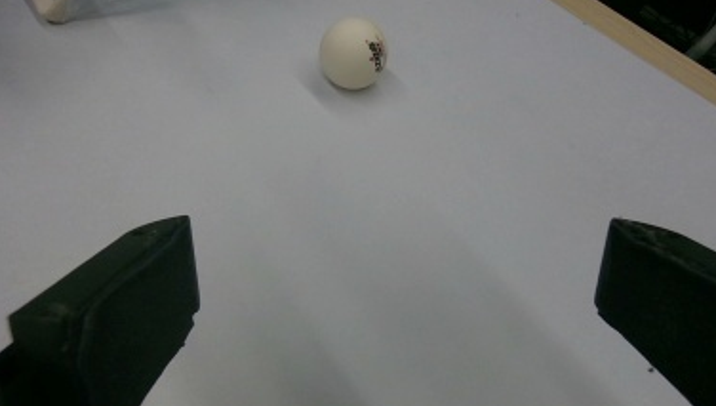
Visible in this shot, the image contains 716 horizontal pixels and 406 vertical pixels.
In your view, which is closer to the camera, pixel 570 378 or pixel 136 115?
pixel 570 378

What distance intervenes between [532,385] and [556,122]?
0.17 metres

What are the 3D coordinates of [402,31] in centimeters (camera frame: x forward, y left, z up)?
(29.3, -3.2, 12.1)

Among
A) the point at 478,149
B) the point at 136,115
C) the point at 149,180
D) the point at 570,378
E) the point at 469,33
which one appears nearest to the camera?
the point at 570,378

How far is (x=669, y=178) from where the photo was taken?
245 millimetres

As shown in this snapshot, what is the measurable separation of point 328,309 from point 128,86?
16.5 centimetres

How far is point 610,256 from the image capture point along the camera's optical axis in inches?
3.31

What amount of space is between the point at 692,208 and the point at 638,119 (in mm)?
72

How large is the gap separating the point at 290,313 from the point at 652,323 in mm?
125

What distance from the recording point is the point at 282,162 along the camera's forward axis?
0.691ft

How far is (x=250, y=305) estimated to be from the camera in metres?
0.17

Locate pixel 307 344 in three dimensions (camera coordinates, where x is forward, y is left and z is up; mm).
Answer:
(162, 20, -55)

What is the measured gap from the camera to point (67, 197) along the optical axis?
0.18 metres

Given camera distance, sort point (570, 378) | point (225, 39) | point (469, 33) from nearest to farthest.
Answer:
point (570, 378)
point (225, 39)
point (469, 33)

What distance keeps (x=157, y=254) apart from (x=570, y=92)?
11.34 inches

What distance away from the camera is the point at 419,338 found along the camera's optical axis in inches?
6.67

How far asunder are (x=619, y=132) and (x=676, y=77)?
0.481 ft

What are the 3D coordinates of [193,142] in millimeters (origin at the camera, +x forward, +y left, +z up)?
(210, 83, 31)

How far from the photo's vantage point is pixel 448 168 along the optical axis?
225 mm

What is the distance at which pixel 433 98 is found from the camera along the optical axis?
0.840 feet

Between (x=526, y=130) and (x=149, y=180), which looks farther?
(x=526, y=130)

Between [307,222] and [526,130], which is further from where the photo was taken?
[526,130]

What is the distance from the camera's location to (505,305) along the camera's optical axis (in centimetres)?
18.3
